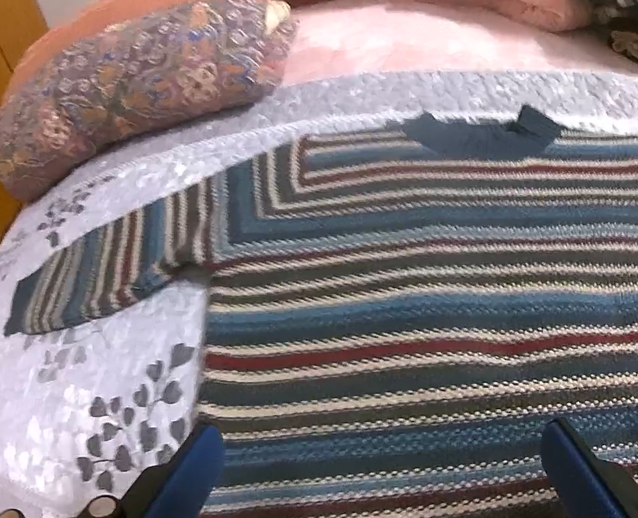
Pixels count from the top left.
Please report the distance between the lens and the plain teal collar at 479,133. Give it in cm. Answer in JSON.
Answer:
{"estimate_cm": 41.1}
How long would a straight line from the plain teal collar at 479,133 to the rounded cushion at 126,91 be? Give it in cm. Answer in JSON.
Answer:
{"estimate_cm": 50.8}
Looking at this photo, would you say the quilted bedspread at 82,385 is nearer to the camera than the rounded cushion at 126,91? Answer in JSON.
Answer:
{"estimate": true}
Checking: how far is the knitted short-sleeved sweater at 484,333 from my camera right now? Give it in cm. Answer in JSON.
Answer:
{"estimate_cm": 26.0}
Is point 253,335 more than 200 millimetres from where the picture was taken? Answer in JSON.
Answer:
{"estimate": true}
